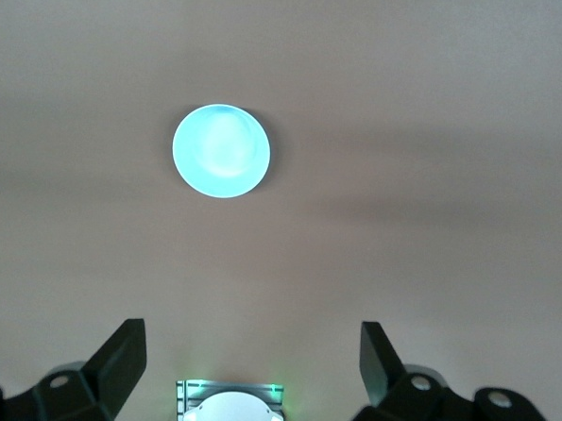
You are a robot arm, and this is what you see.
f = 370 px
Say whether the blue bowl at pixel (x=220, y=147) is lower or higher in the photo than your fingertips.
In the photo, the blue bowl at pixel (x=220, y=147) appears higher than the fingertips.
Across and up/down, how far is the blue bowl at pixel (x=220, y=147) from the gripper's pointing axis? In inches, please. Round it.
Aligning the claw with the blue bowl at pixel (x=220, y=147) in the tool frame takes 3 in to the left and 3 in up.
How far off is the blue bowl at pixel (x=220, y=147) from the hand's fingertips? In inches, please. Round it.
Measured from the fingertips, the blue bowl is 14 in away.
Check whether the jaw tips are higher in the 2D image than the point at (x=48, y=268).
No.
